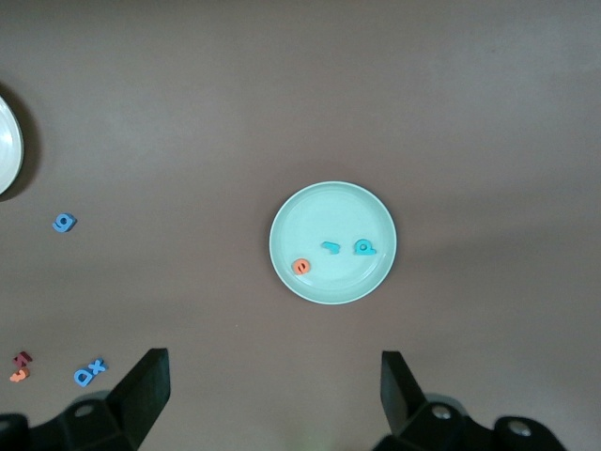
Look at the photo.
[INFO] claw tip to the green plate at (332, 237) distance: 43.0 centimeters
